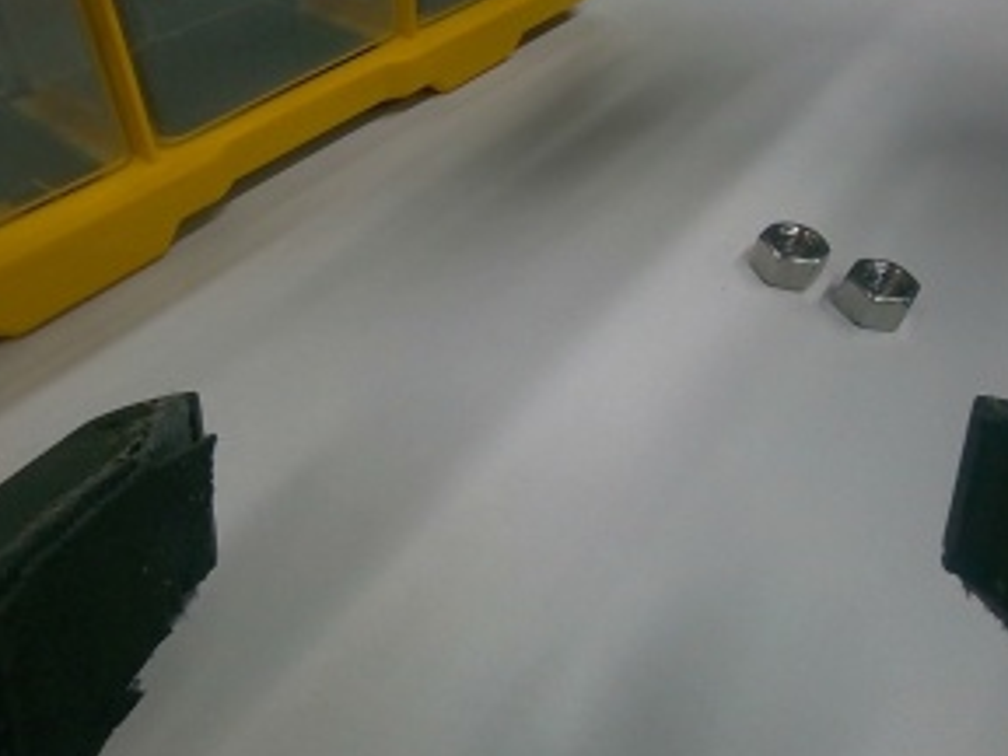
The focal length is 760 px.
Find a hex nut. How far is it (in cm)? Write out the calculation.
Pixel: (785, 257)
Opposite edges: (763, 280), (813, 231)
Apparent size = sqrt((813 - 763)^2 + (280 - 231)^2) = 70 px
Real size: about 2.4 cm
Distance = focal length * real size / apparent size = 760 * 2.4 / 70 = 26.1 cm
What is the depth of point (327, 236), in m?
0.256
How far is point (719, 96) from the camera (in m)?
0.338
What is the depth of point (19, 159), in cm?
20.6
